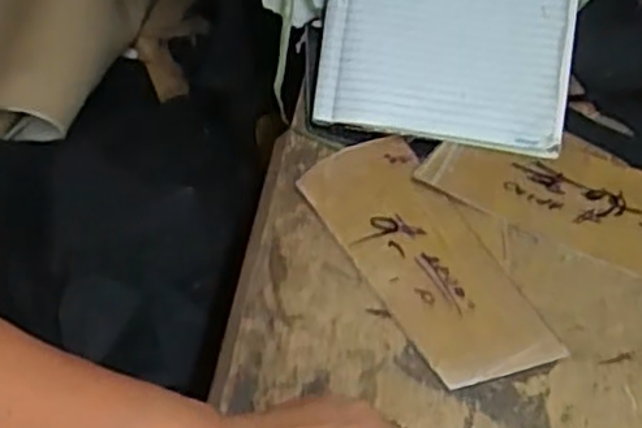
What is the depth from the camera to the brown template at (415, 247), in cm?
47.9
